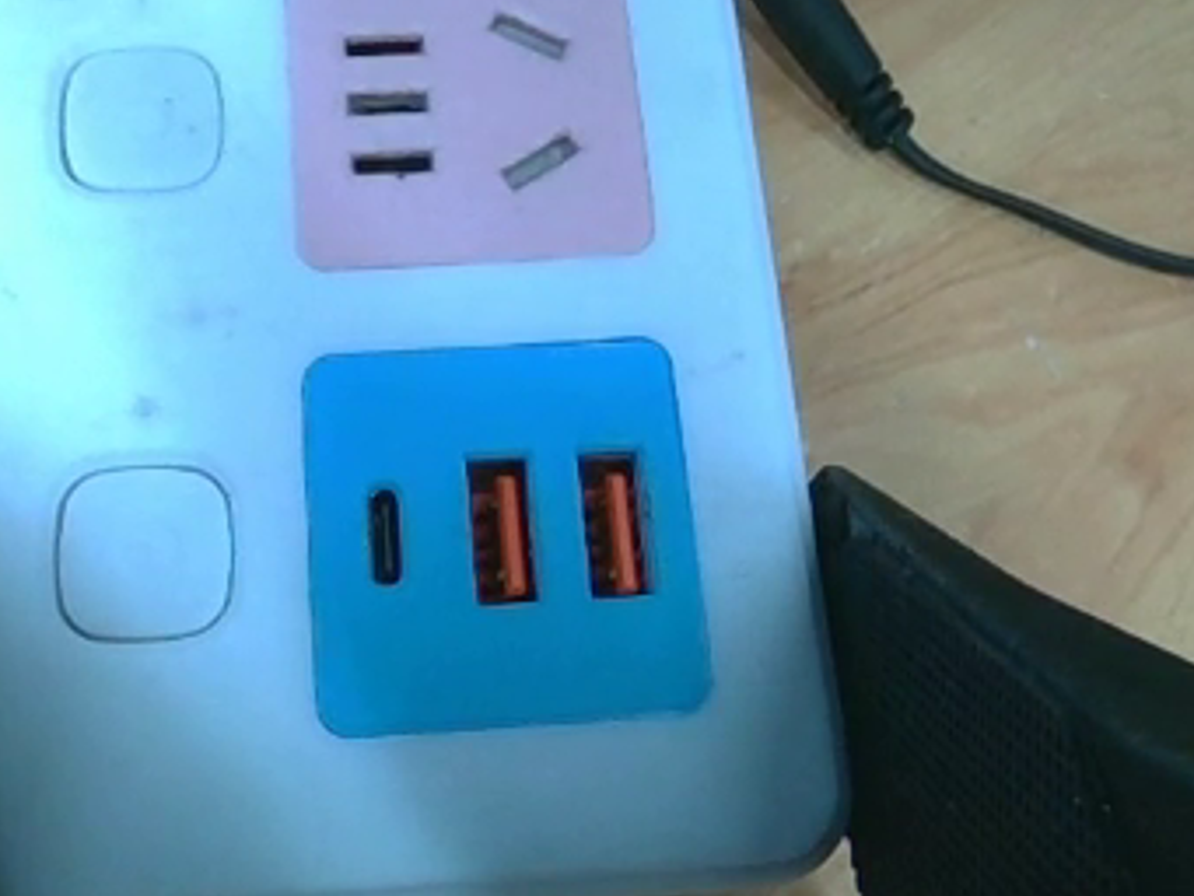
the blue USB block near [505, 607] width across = 3.3 cm
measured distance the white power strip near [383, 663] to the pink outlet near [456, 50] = 5.9 cm
